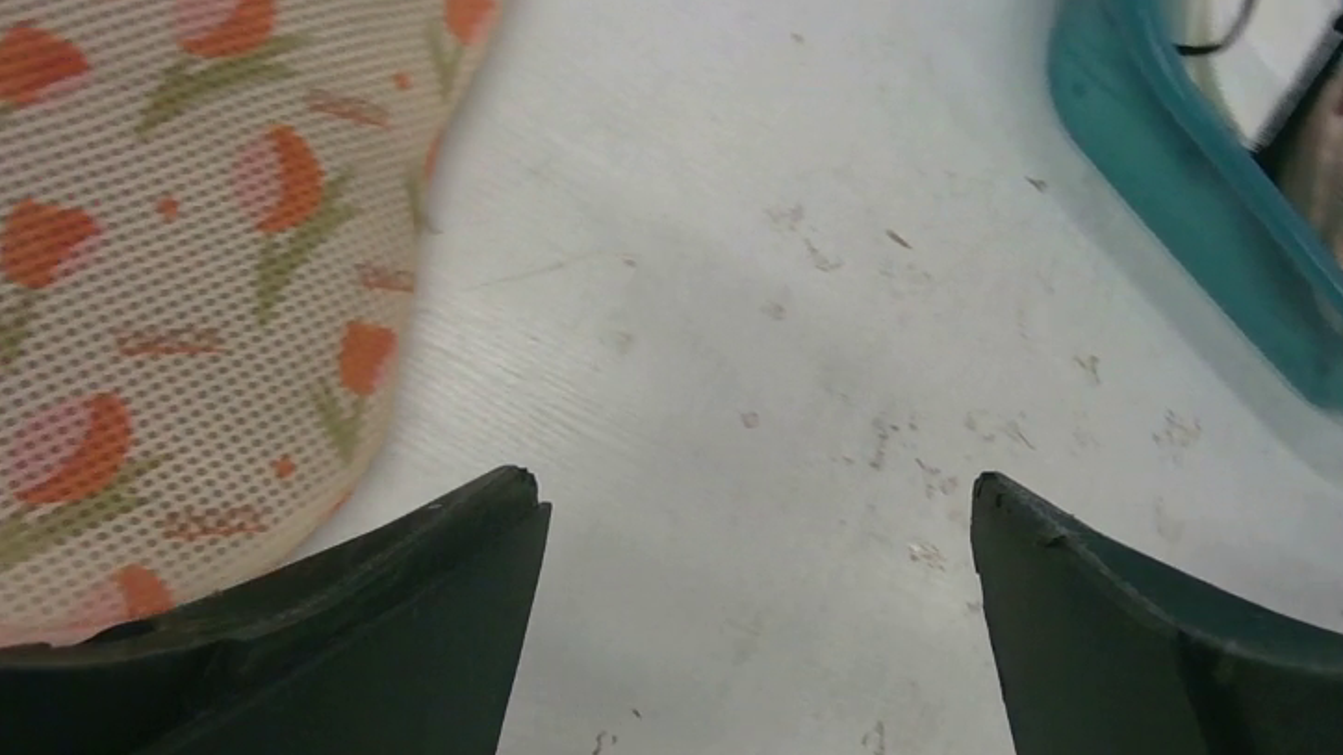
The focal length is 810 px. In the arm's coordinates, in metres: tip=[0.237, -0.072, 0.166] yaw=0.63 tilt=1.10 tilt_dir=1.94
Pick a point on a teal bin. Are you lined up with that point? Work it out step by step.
Teal bin: pixel (1147, 128)
Spot straight below the gripper: (570, 498)
Gap right in the picture ≈ 0.255 m
Gap up in the picture ≈ 0.178 m
Picture right, in the arm's axes = (cos(yaw), sin(yaw)) = (cos(0.63), sin(0.63)) = (0.808, 0.589)
Picture up, in the arm's axes = (-sin(yaw), cos(yaw)) = (-0.589, 0.808)
Move = gap right * picture right + gap up * picture up = 0.255 * (0.808, 0.589) + 0.178 * (-0.589, 0.808) = (0.101, 0.294) m
Goal = tip + move = (0.237, -0.072) + (0.101, 0.294) = (0.338, 0.222) m
Distance to move = sqrt(0.101^2 + 0.294^2) = 0.311 m
Lined up (within 0.02 m)? 0.311 >= 0.02, so no
